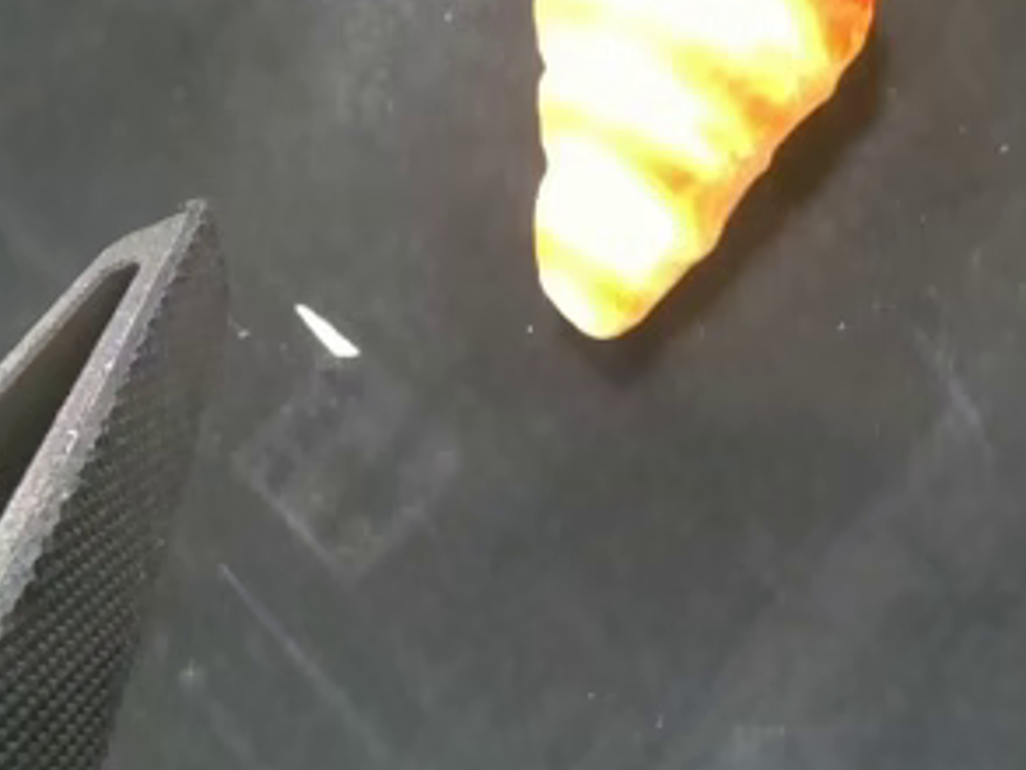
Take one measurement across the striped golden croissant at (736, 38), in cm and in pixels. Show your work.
Actual size ≈ 7.5 cm
Endpoints: (539, 43), (861, 36)
Size in the image = sqrt((861 - 539)^2 + (43 - 36)^2) = 322 px
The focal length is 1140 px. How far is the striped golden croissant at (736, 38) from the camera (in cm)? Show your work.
Depth = focal length * actual size / size in the image = 1140 * 7.5 / 322 = 26.6 cm
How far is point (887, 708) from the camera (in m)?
0.247
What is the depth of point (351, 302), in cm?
30.6
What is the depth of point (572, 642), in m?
0.270
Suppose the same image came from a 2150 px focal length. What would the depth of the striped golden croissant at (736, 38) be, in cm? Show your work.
Depth = focal length * actual size / size in the image = 2150 * 7.5 / 322 = 50.1 cm
